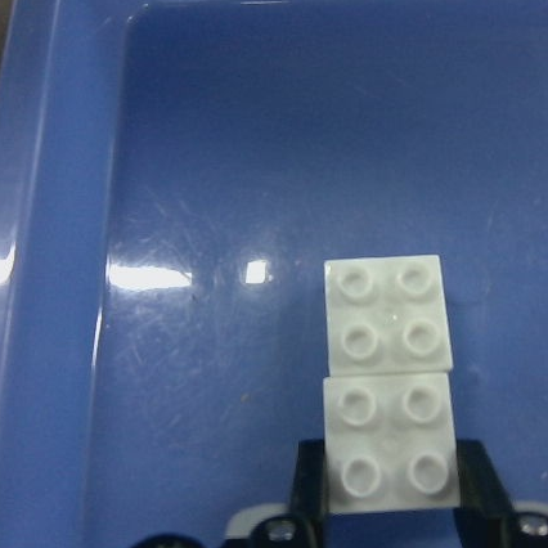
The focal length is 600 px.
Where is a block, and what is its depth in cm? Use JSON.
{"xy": [387, 327], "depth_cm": 15.8}
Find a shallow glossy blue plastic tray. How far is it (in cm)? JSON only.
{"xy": [219, 124], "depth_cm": 20.5}
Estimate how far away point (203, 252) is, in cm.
18.8
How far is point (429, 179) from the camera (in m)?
0.198
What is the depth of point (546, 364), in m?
0.176
